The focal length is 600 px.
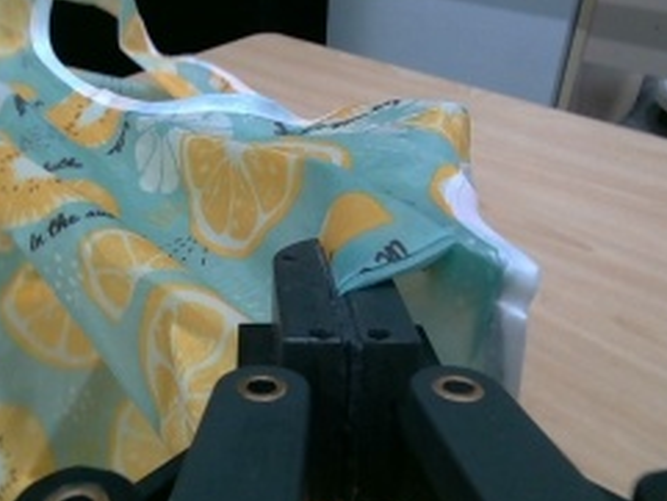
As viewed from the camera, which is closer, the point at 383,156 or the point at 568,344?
the point at 383,156

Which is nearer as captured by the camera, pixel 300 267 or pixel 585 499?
pixel 585 499

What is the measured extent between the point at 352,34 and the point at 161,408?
5.708 feet

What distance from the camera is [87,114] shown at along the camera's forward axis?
0.22 metres

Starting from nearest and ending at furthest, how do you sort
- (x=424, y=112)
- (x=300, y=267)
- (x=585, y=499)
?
(x=585, y=499), (x=300, y=267), (x=424, y=112)

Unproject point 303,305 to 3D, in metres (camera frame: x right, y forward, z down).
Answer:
(-0.005, 0.090, 0.008)

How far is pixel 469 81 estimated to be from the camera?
162.4cm

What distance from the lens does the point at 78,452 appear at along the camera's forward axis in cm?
16.6

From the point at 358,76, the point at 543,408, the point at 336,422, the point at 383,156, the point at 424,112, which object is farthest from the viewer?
the point at 358,76

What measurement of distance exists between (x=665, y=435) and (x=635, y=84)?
185.6 centimetres

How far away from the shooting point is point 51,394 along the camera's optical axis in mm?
172

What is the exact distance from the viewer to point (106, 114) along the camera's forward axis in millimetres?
213

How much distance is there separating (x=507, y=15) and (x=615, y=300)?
1.31 metres

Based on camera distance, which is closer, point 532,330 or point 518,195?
point 532,330

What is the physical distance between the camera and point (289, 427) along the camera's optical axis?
6.4cm

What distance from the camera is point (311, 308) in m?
0.09

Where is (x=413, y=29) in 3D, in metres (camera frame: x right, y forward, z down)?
(0.210, 1.636, -0.592)

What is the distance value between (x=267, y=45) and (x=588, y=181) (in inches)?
16.32

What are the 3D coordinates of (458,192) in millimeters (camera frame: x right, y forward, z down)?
(25, 128, -12)

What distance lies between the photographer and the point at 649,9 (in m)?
1.33

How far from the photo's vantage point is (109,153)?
0.20 metres

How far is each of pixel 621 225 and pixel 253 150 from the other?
12.61 inches

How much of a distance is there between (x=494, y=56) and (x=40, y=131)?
1501mm
